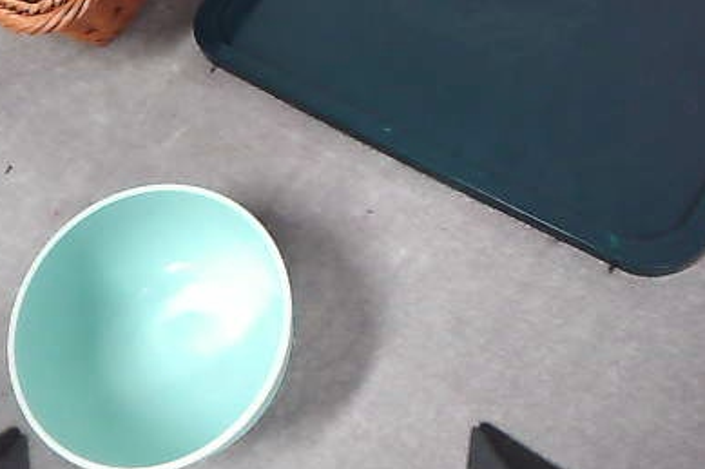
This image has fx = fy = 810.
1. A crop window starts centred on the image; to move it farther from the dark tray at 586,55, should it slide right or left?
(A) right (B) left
B
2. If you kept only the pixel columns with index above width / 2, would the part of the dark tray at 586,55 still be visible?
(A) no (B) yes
B
